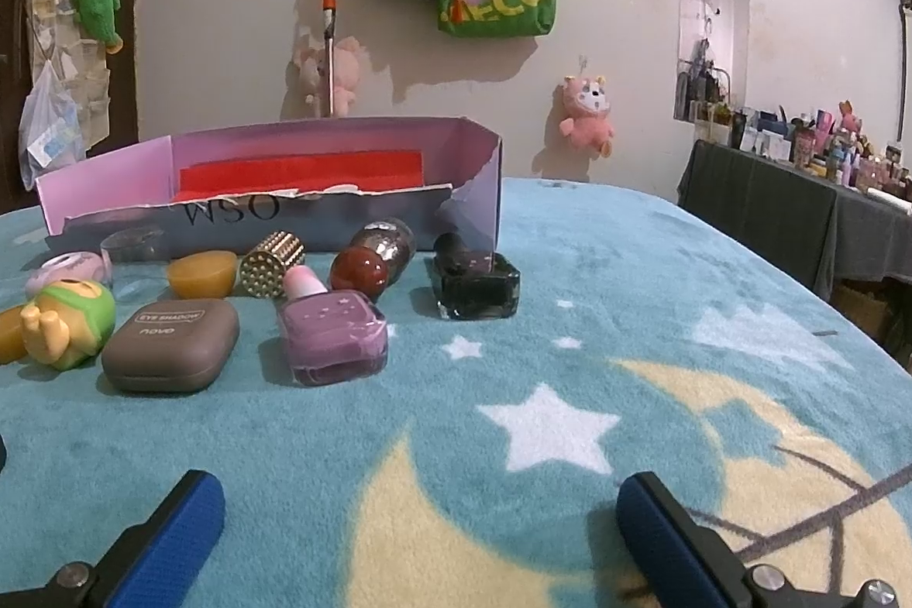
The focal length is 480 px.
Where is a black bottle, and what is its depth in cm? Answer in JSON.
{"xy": [476, 283], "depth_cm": 19.5}
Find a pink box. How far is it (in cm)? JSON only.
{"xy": [118, 189], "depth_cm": 34.3}
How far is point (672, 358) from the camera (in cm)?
17.2
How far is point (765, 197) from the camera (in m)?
0.945
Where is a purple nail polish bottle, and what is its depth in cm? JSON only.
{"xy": [334, 332], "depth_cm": 15.7}
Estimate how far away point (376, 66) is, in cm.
120.9
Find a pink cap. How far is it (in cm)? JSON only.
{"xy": [300, 280], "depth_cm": 20.0}
